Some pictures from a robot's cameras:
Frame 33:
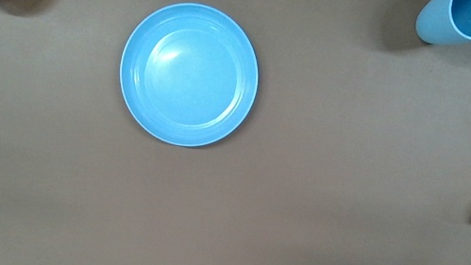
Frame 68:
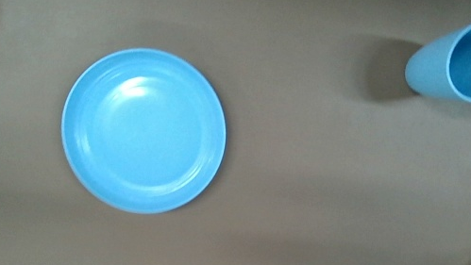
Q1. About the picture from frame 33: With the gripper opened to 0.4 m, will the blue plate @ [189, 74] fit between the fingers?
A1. yes

